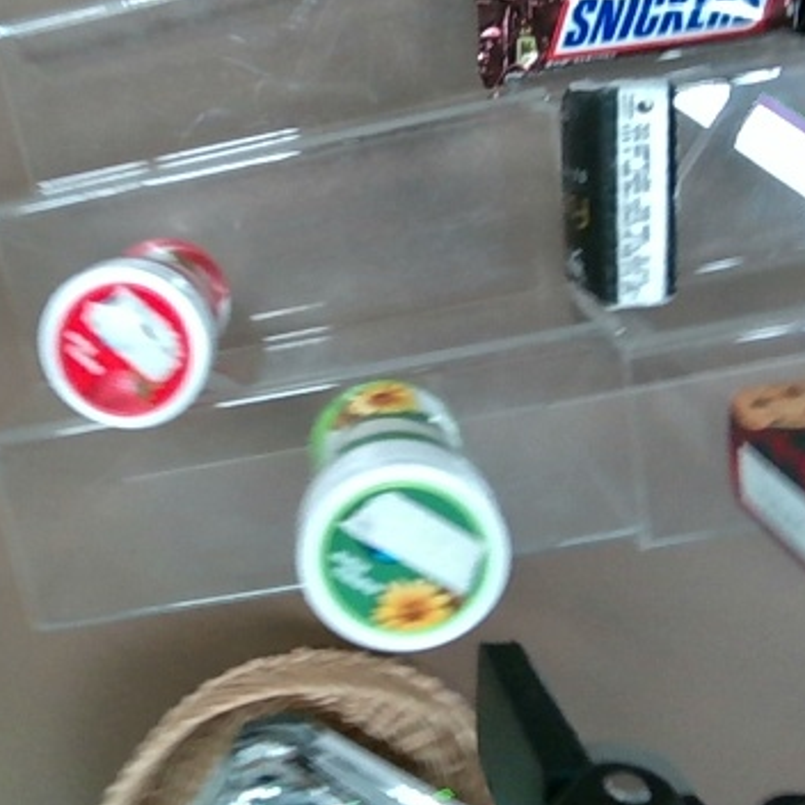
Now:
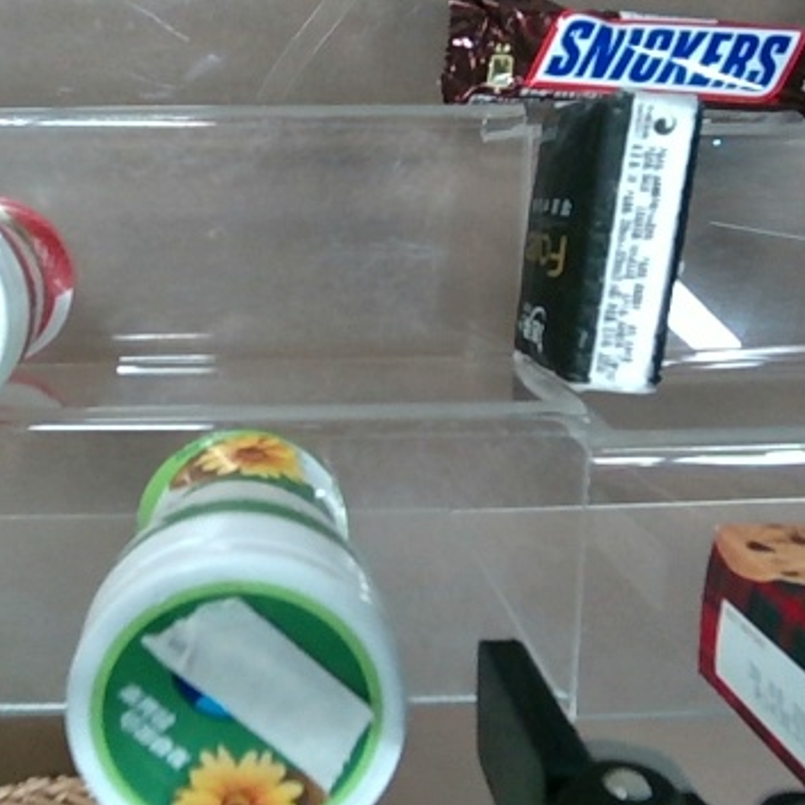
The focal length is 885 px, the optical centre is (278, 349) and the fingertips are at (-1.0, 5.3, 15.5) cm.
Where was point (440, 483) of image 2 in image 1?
[520, 393]
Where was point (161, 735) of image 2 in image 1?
[358, 577]
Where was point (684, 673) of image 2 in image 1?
[726, 501]
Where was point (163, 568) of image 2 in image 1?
[344, 481]
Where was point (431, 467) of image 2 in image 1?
[511, 383]
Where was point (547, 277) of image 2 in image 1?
[578, 229]
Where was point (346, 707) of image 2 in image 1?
[467, 546]
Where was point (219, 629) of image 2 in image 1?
[383, 511]
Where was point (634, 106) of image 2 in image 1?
[619, 96]
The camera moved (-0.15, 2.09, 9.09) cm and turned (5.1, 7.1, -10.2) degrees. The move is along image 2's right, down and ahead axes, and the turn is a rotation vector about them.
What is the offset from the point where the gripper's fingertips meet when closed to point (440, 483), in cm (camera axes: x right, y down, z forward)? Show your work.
Same point in image 1: (520, 393)
Lens distortion: small
Corrected for the turn = (520, 393) rotated by (-5.1, -7.1, 10.2) degrees = (390, 502)
Disparity in x = 390 - 440 = -50 px
Pixels from centre = 390 - 278 = 112 px
Depth = (focal length * move right - pixels from centre * move ahead) / disparity = (885 * (-0.15) - 112 * 9.09) / (-50) = (-132.75 - 1018.08) / (-50) = -1150.83 / (-50) = 23.0 cm
Right of the camera = (x - centre x) * depth / focal length = (440 - 278) * 23.0 / 885 = 4.2 cm
Down from the camera = (y - centre y) * depth / focal length = (483 - 349) * 23.0 / 885 = 3.5 cm
From the fingertips = (right, down, depth) - fingertips = (4.2, 3.5, 23.0) - (-1.0, 5.3, 15.5) = (5.2, -1.8, 7.5) cm
Between the fingers? no
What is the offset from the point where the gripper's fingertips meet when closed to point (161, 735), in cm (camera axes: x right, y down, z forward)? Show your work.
Same point in image 1: (358, 577)
Lens distortion: small
Corrected for the turn = (358, 577) rotated by (-5.1, -7.1, 10.2) degrees = (199, 664)
Disparity in y = 664 - 735 = -71 px
Pixels from centre = 664 - 349 = 315 px
Depth = (focal length * move down - pixels from centre * move ahead) / disparity = (885 * 2.09 - 315 * 9.09) / (-71) = (1849.65 - 2863.35) / (-71) = -1013.7 / (-71) = 14.3 cm
Right of the camera = (x - centre x) * depth / focal length = (161 - 278) * 14.3 / 885 = -1.9 cm
Down from the camera = (y - centre y) * depth / focal length = (735 - 349) * 14.3 / 885 = 6.2 cm
From the fingertips = (right, down, depth) - fingertips = (-1.9, 6.2, 14.3) - (-1.0, 5.3, 15.5) = (-0.9, 0.9, -1.2) cm
Between the fingers? yes
